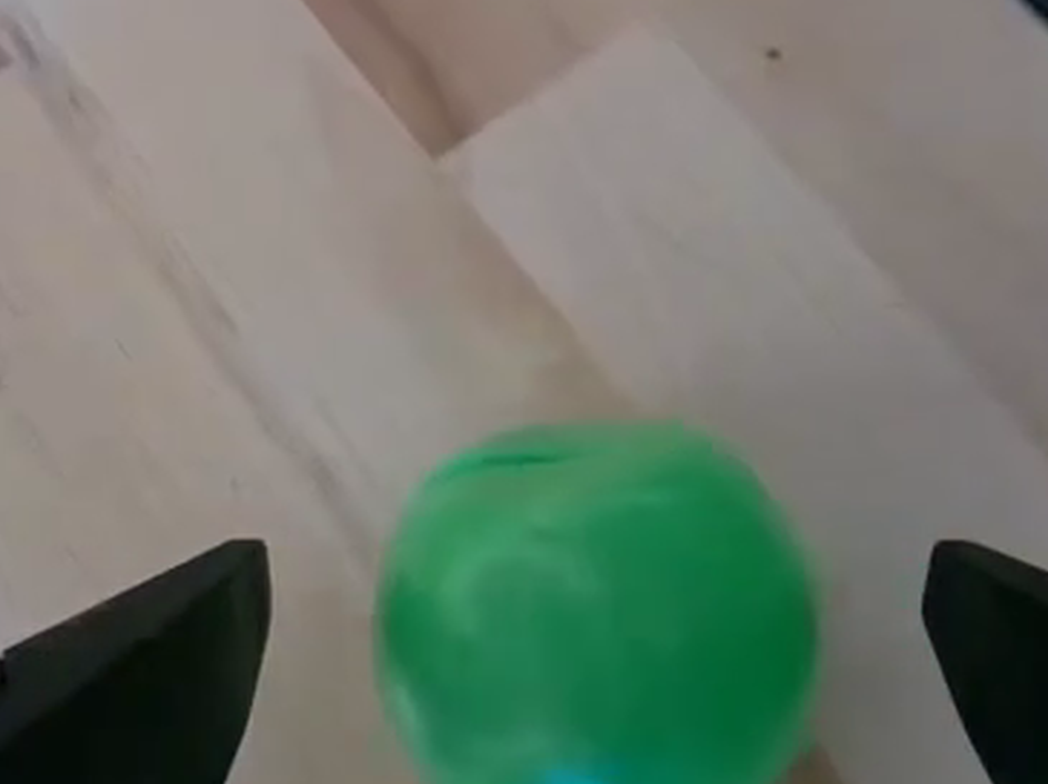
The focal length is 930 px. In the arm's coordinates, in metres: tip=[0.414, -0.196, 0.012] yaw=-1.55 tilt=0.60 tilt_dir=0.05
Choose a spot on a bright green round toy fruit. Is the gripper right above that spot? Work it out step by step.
Bright green round toy fruit: pixel (595, 656)
Going straight down, the gripper lands at: (621, 589)
Gap right in the picture: about -0.004 m
Gap up in the picture: about -0.008 m
Picture right, in the arm's axes = (cos(yaw), sin(yaw)) = (cos(-1.55), sin(-1.55)) = (0.021, -1.000)
Picture up, in the arm's axes = (-sin(yaw), cos(yaw)) = (1.000, 0.021)
Move = gap right * picture right + gap up * picture up = -0.004 * (0.021, -1.000) + (-0.008) * (1.000, 0.021) = (-0.008, 0.004) m
New position = tip + move = (0.414, -0.196) + (-0.008, 0.004) = (0.406, -0.192) m
Distance to move = sqrt((-0.008)^2 + 0.004^2) = 0.009 m
Lined up (within 0.02 m)? 0.009 < 0.02, so yes
